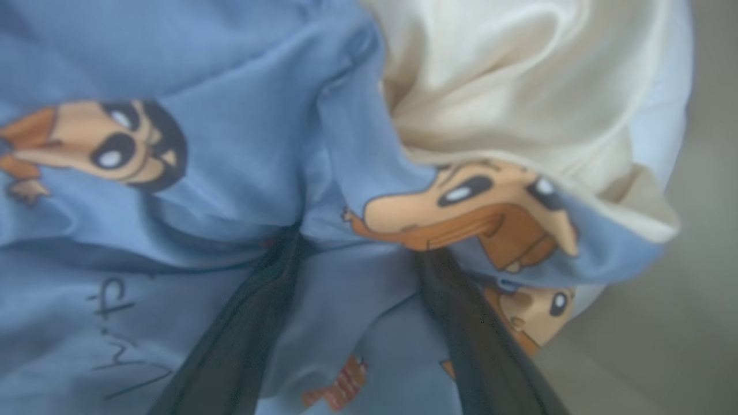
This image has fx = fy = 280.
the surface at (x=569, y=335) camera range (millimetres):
273
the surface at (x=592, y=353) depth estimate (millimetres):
263
